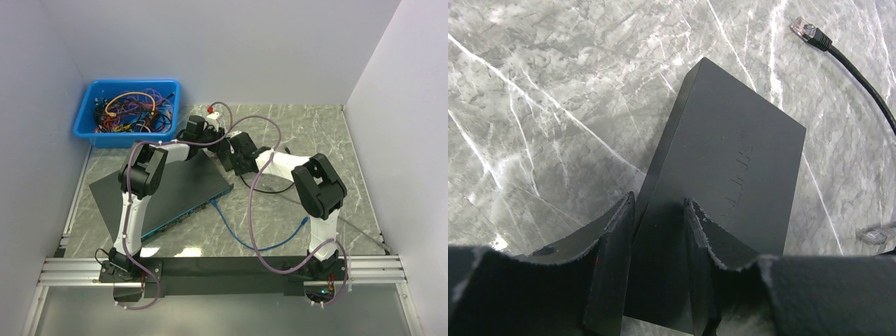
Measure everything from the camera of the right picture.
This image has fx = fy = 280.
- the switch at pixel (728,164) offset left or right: 4.1 centimeters right
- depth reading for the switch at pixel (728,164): 17.0 centimeters
